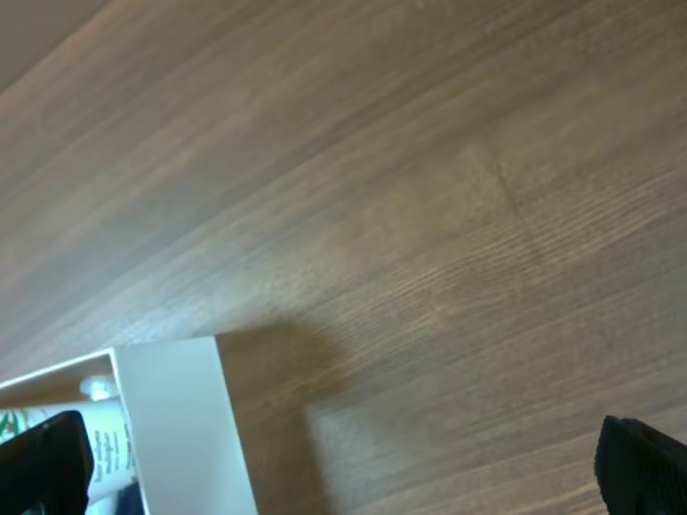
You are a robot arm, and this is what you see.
Are the camera and the surface at <327, 400> separated by more than 90 cm? Return a boolean.

false

Say the depth of the surface at <642, 279>. Give it in cm.

30.8

Which has more distance from the camera: the surface at <75, 20> or the surface at <299, 87>?

surface at <75, 20>

Need depth of the surface at <429, 158> from the camera. Give it in cm.

35.8

Next, the distance between the surface at <278, 435> and the surface at <464, 395>. Give it in cm.

13.7

What's the depth to the surface at <464, 395>? Give it in cm.

33.9

Depth estimate for the surface at <278, 435>, please. Give it in cm.

38.3

